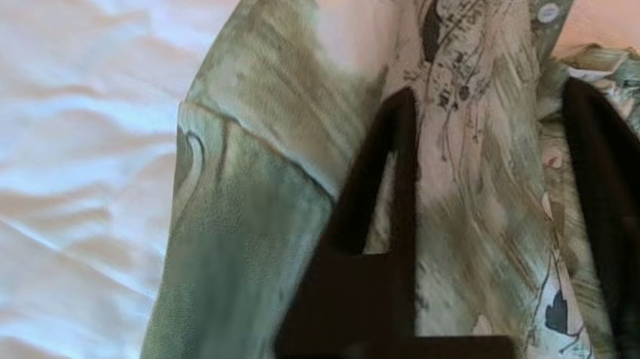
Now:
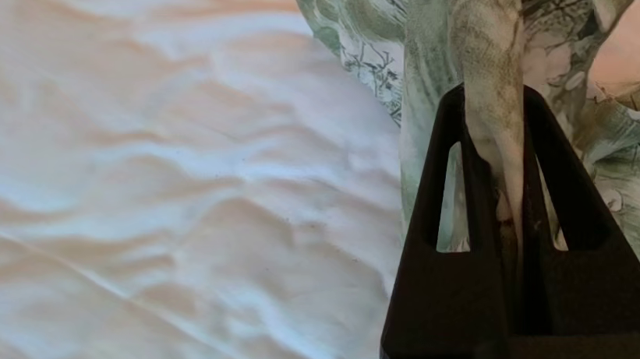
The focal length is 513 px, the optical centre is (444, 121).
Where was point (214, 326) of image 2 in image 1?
[149, 276]
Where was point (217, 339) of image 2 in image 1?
[150, 288]
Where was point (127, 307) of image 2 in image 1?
[60, 259]
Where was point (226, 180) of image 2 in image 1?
[165, 134]
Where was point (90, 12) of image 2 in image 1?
out of view
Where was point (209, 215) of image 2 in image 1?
[146, 169]
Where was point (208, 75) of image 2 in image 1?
[148, 30]
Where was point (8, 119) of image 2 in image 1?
out of view
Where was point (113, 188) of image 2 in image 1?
[46, 141]
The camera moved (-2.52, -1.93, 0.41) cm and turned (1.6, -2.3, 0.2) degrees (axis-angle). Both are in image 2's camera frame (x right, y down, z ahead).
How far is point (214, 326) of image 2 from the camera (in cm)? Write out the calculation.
Match in image 1: (149, 276)
Lens distortion: small
Corrected for the turn = (149, 276) rotated by (-1.6, 2.3, -0.2) degrees = (174, 289)
Disparity in x = 174 - 214 = -40 px
Pixels from centre = 174 - 444 = -270 px
Depth = (focal length * move right - pixels from centre * move ahead) / disparity = (513 * (-2.52) - (-270) * 0.41) / (-40) = (-1292.76 - (-110.7)) / (-40) = -1182.06 / (-40) = 29.6 cm
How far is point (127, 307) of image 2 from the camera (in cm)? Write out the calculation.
Match in image 1: (60, 259)
Lens distortion: small
Corrected for the turn = (60, 259) rotated by (-1.6, 2.3, -0.2) degrees = (89, 272)
Disparity in x = 89 - 127 = -38 px
Pixels from centre = 89 - 444 = -355 px
Depth = (focal length * move right - pixels from centre * move ahead) / disparity = (513 * (-2.52) - (-355) * 0.41) / (-38) = (-1292.76 - (-145.55)) / (-38) = -1147.21 / (-38) = 30.2 cm
